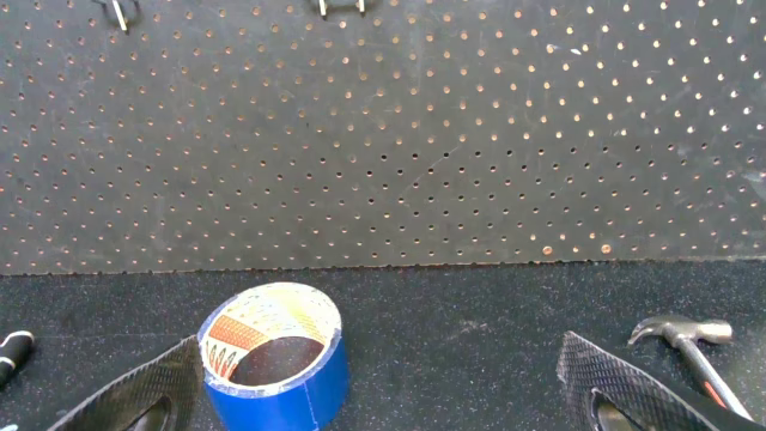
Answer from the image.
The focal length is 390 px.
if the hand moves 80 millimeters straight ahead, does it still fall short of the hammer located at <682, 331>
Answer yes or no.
yes
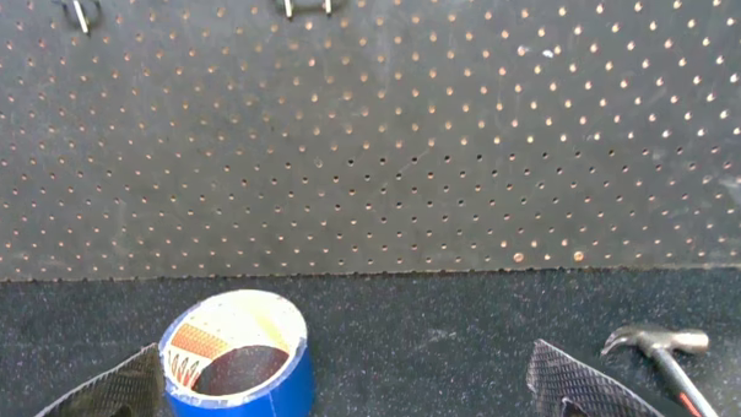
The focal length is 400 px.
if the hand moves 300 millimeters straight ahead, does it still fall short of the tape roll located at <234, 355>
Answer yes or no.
no
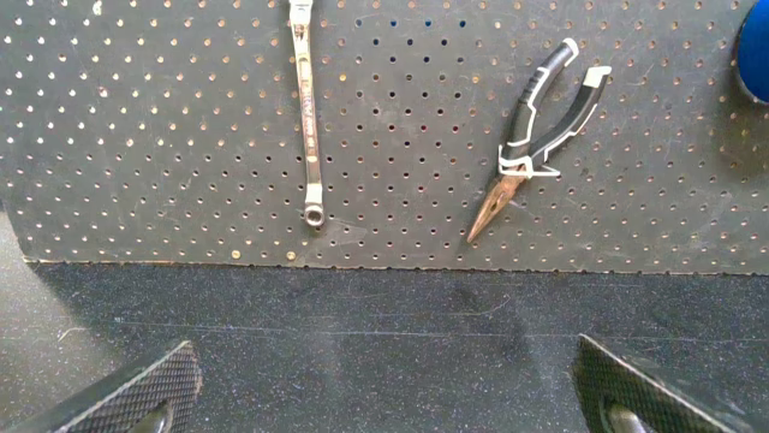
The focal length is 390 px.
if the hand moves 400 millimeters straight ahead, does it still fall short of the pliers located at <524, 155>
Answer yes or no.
no
